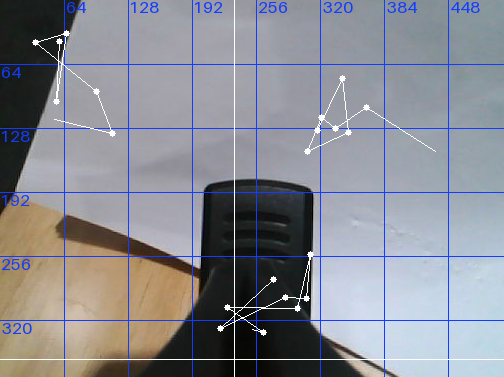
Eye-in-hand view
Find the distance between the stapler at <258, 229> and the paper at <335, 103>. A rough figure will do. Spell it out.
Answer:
Six inches.
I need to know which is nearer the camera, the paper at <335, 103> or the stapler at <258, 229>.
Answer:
The stapler.
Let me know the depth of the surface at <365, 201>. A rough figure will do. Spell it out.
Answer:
Ten inches.
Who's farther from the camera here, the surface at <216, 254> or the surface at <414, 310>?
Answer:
The surface at <414, 310>.
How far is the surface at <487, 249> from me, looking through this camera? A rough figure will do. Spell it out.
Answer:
Nine inches.
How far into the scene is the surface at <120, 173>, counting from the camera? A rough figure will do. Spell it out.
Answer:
Nine inches.
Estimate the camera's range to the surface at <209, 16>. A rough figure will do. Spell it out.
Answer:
Ten inches.
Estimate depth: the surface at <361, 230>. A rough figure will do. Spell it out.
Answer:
Nine inches.
